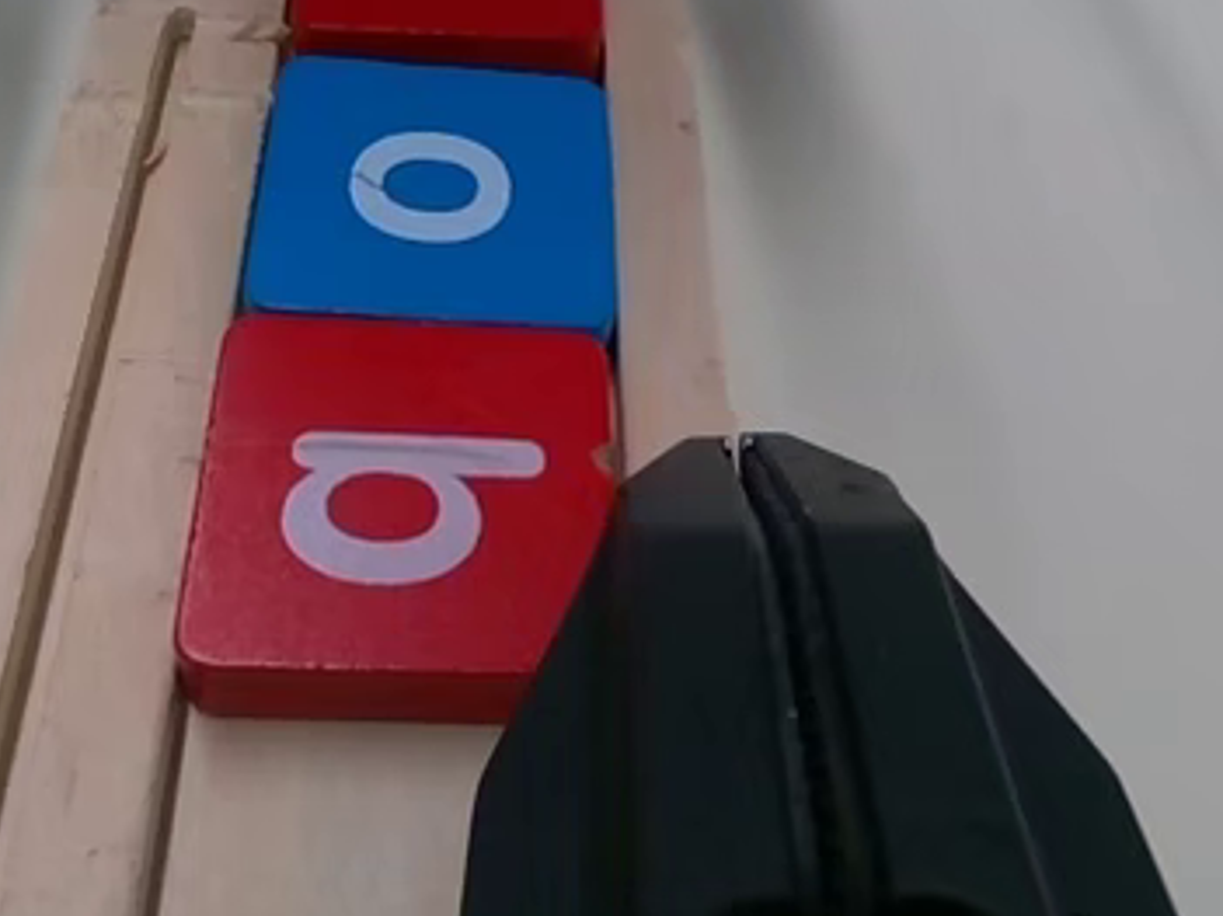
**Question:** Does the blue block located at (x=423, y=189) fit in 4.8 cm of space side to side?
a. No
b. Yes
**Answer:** b

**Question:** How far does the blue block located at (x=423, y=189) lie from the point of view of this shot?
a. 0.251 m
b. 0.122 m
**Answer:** b

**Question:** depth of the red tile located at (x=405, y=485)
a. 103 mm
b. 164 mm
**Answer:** a

